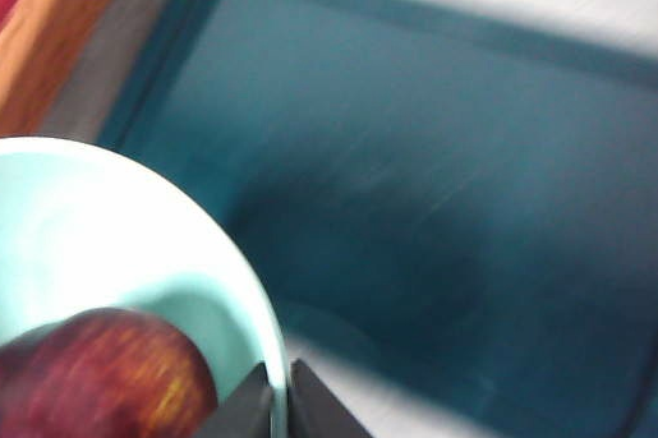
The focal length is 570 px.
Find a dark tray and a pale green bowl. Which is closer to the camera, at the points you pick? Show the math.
Dark tray: at (442, 185), depth: about 24.0 cm
Pale green bowl: at (8, 236), depth: about 16.0 cm
Depths: 16.0 < 24.0
Closer to the camera: pale green bowl
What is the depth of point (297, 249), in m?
0.250
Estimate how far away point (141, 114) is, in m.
0.287
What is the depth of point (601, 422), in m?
0.206
